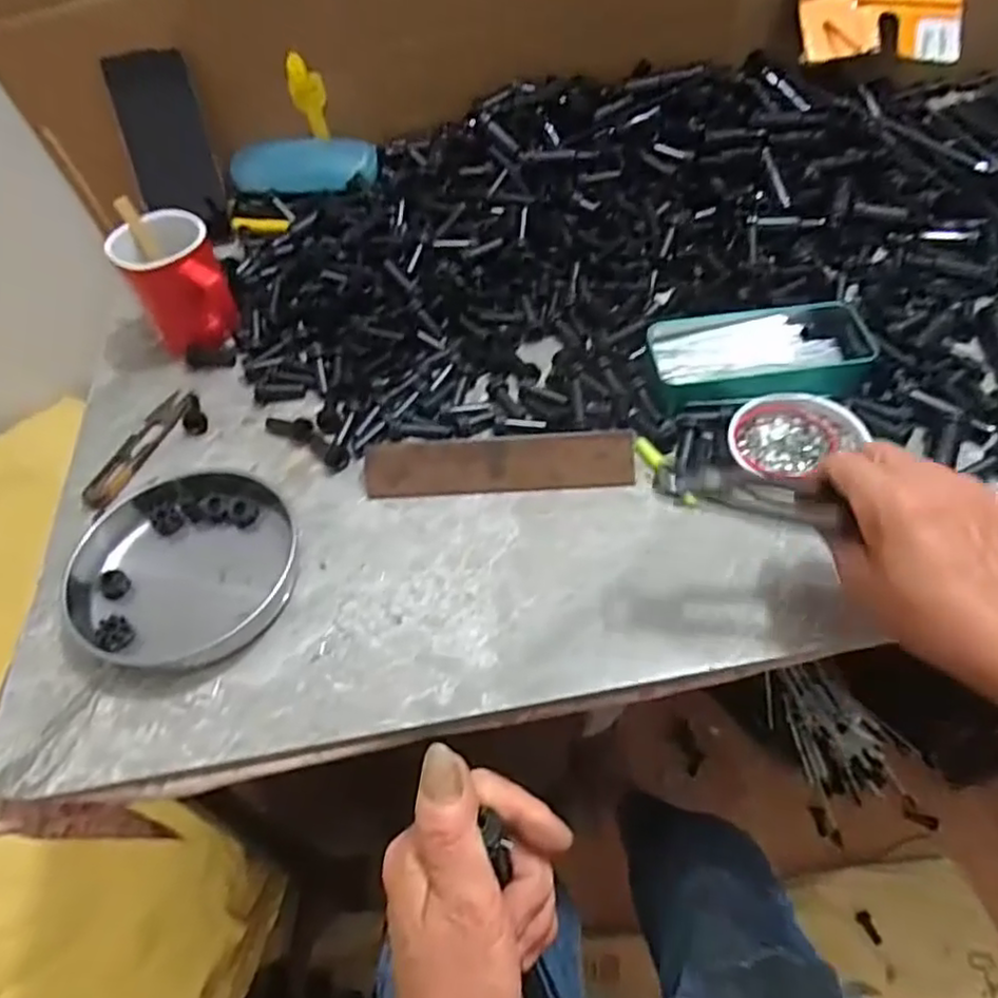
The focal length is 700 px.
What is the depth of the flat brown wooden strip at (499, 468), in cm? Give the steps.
Edge pixels: (362, 471), (634, 458)
Physical size ~ 18.3 cm
Size in pixels = sqrt((634 - 362)**2 + (471 - 458)**2) = 272 px
Depth = focal length * physical size / size in pixels = 700 * 18.3 / 272 = 47.1 cm
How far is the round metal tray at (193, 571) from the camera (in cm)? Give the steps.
Edge pixels: (64, 575), (295, 575)
Physical size ~ 14.8 cm
Size in pixels = 295 - 64 = 231 px
Depth = focal length * physical size / size in pixels = 700 * 14.8 / 231 = 44.8 cm
